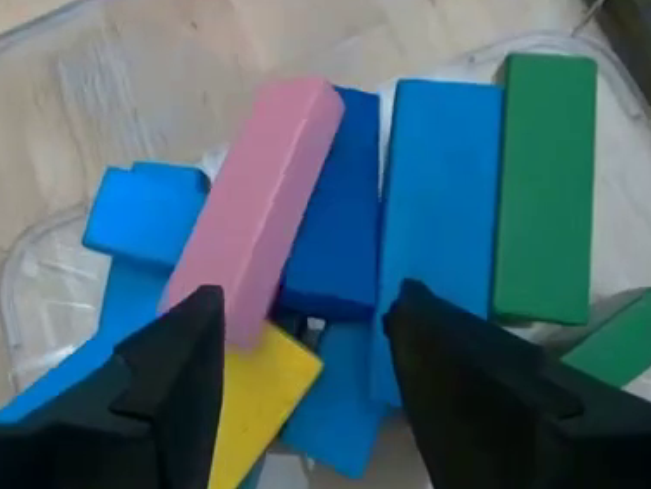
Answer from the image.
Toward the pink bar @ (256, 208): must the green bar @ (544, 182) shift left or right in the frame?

Left

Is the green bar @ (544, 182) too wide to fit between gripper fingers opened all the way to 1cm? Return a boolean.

True

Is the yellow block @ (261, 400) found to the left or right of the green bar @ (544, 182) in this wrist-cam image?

Left

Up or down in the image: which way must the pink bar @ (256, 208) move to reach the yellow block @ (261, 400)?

Down

